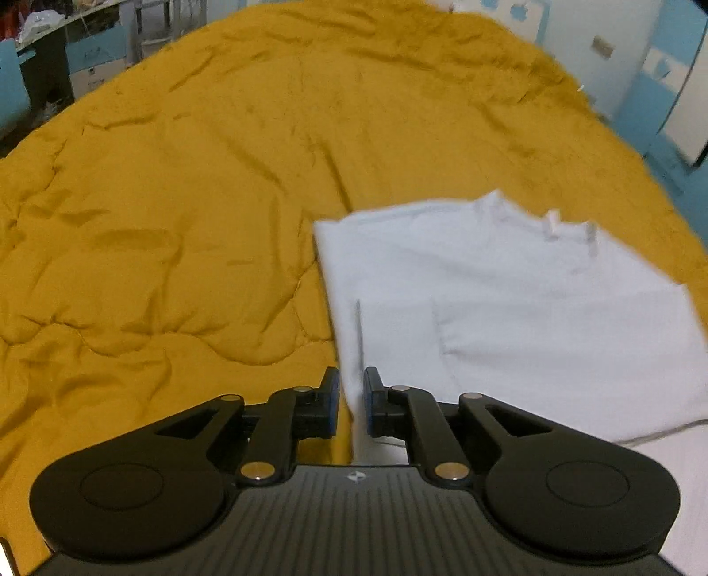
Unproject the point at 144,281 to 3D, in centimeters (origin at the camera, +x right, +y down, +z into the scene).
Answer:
(-15.7, -1.1, 20.7)

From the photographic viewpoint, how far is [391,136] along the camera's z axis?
1.301 feet

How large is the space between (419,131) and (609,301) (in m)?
0.336

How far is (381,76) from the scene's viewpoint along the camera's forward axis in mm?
580

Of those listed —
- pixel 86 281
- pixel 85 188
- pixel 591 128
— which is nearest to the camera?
pixel 86 281

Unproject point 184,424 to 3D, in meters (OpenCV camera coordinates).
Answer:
(-0.047, 0.036, 0.076)

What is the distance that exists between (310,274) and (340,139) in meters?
0.217

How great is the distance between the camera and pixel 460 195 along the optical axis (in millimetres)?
340

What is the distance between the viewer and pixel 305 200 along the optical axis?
29.0cm

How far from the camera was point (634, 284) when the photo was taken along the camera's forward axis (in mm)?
306

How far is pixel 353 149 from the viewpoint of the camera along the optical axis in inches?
14.03

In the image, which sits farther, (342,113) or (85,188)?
(342,113)

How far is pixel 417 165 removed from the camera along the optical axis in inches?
14.18

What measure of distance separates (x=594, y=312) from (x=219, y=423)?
329 mm

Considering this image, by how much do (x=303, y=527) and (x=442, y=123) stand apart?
1.767 feet

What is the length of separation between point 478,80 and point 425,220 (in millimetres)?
718

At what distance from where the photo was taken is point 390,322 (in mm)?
216

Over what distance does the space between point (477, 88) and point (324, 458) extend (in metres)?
0.835

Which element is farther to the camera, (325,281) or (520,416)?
(325,281)

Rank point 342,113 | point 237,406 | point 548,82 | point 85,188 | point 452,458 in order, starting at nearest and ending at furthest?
1. point 452,458
2. point 237,406
3. point 85,188
4. point 342,113
5. point 548,82

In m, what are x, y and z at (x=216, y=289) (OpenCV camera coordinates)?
(-0.099, -0.005, 0.217)

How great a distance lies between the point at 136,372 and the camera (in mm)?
166

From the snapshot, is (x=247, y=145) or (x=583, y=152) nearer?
(x=247, y=145)
